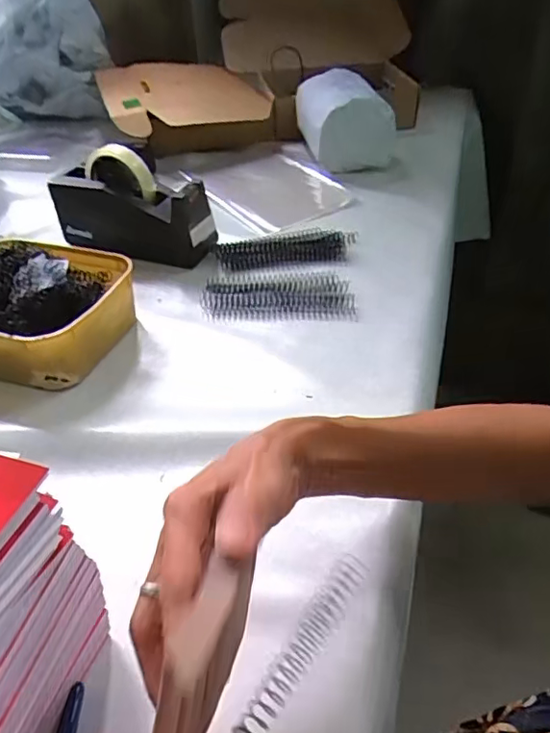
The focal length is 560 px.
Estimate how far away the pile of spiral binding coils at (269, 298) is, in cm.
63.1
